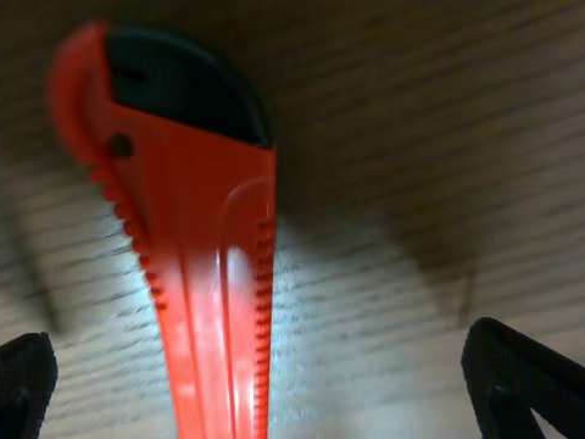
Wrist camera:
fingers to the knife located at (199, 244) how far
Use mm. 35
